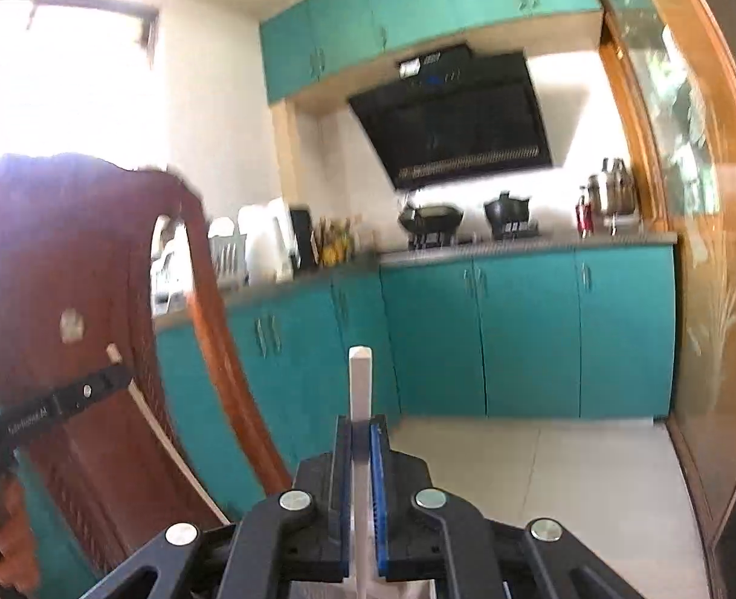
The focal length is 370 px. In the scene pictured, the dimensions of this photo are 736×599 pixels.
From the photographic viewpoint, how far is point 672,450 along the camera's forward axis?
96.8 centimetres

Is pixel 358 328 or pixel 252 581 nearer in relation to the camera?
pixel 252 581

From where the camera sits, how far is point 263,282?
1.132 meters

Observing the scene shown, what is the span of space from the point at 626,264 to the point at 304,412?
1274mm

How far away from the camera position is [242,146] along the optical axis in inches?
66.19

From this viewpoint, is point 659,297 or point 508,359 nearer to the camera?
point 659,297

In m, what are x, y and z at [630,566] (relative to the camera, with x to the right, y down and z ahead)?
(0.702, 0.674, 0.598)

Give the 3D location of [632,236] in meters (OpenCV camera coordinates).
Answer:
(0.983, -0.256, 1.117)

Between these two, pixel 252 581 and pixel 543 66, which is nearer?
pixel 252 581

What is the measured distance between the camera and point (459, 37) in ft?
4.543

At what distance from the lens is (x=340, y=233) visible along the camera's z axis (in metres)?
2.124

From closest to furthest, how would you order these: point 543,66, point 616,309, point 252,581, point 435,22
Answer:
point 252,581 → point 616,309 → point 435,22 → point 543,66

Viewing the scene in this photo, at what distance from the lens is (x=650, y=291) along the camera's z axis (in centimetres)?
111.0

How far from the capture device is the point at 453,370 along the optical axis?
61.71 inches

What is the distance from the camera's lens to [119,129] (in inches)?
47.44

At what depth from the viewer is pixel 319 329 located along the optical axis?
124.6 cm

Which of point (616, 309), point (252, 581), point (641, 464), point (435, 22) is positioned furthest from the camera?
point (435, 22)

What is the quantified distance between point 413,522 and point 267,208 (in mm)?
1191

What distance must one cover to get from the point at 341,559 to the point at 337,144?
7.649ft

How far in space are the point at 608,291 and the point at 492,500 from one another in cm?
87.0

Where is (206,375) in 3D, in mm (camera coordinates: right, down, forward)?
(-398, 181, 844)

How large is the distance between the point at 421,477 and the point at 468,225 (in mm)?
1906

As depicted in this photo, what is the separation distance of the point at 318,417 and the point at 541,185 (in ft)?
4.974
